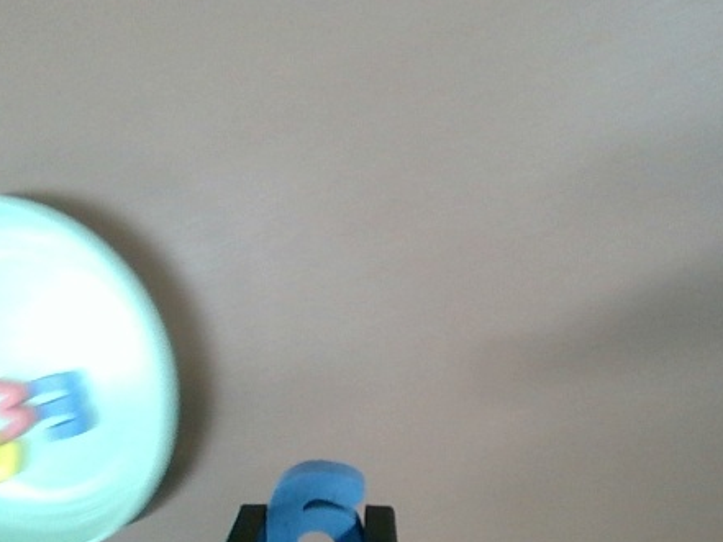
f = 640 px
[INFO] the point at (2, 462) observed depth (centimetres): 35.6
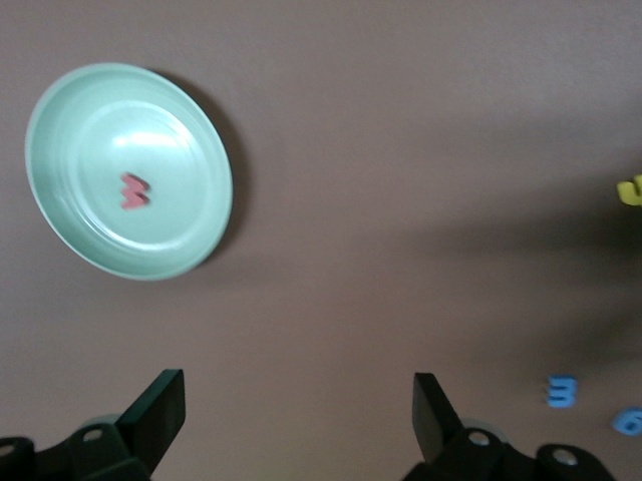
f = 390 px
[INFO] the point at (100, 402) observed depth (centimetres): 48.2
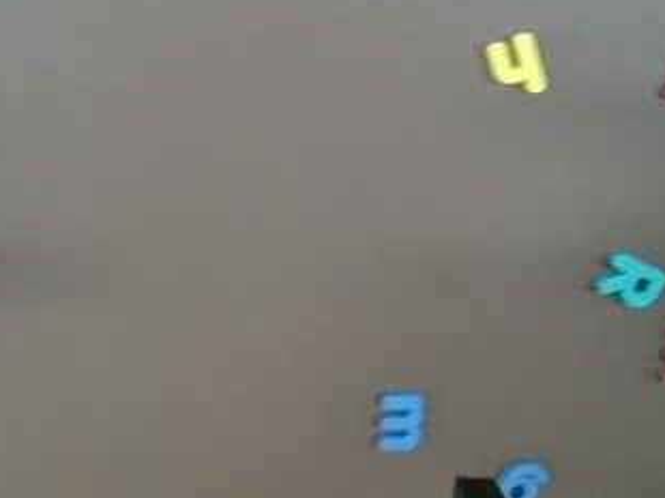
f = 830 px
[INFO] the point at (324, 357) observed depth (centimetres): 50.1
